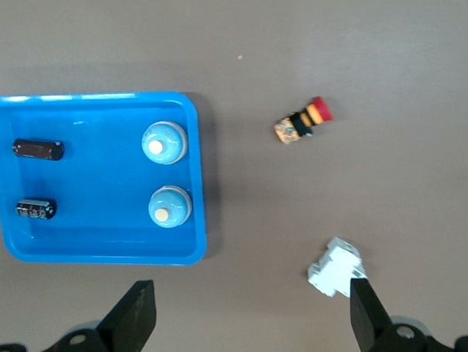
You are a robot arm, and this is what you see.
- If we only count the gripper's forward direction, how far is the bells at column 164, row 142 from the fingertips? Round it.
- 31 cm
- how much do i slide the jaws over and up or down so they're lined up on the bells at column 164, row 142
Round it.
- Left: 14 cm; up: 5 cm
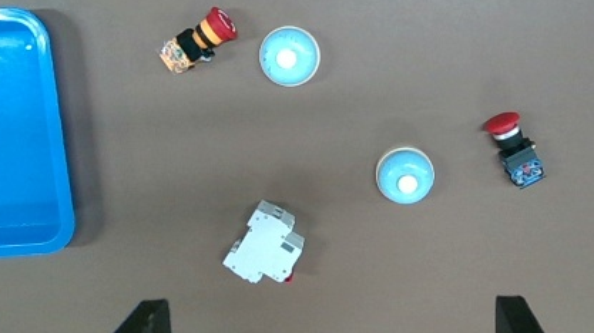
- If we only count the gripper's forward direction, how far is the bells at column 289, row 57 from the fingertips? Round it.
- 41 cm
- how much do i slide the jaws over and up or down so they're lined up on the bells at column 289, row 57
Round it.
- Left: 7 cm; up: 6 cm
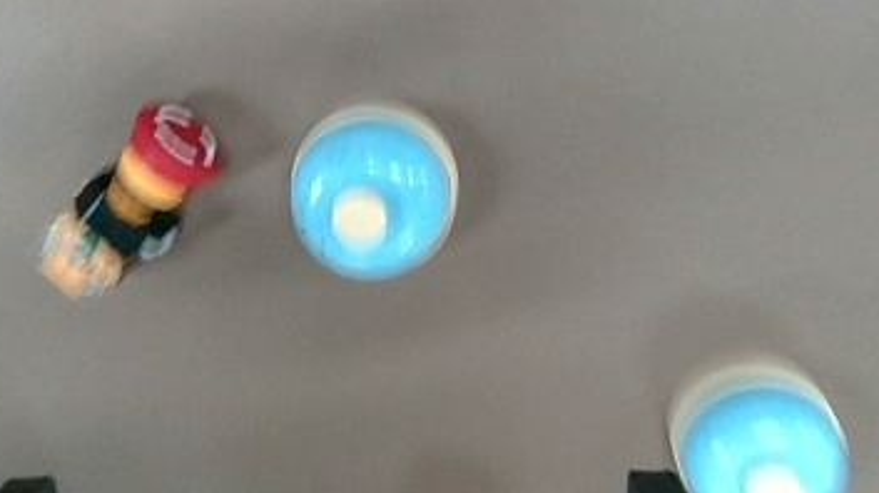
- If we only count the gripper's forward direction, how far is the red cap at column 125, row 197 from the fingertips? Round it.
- 21 cm
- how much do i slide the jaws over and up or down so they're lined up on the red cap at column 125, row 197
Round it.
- Left: 9 cm; up: 1 cm
